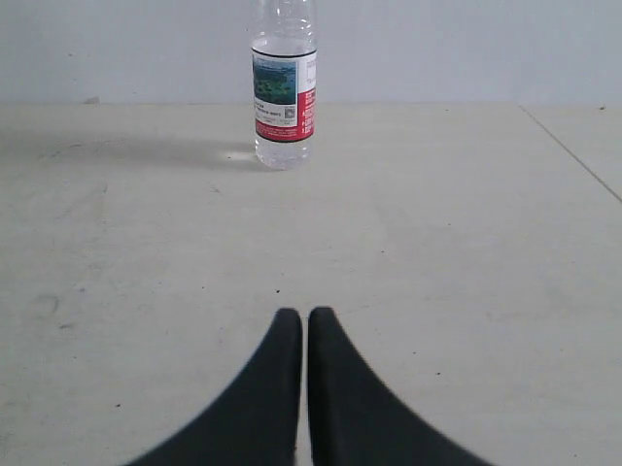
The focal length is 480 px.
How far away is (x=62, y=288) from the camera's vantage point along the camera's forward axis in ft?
1.202

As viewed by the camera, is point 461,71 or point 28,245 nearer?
point 28,245

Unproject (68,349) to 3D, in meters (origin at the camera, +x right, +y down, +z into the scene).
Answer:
(-0.160, 0.090, 0.322)

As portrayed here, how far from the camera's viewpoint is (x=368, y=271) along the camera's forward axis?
1.278 ft

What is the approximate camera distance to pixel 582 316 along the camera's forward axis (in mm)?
355

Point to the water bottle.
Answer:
(283, 97)

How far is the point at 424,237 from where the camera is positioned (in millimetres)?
428

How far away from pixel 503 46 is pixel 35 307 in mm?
602

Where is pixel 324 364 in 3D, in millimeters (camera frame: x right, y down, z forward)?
(3, 28, 88)

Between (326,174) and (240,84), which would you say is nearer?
(326,174)

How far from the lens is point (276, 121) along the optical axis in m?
0.493

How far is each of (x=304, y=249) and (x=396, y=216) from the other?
10.0 cm

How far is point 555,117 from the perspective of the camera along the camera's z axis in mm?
645

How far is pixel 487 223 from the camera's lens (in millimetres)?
447

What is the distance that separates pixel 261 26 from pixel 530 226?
0.311m

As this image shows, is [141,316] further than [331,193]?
No

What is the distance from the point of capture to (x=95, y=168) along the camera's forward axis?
512mm

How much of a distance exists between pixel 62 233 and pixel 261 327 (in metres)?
0.209
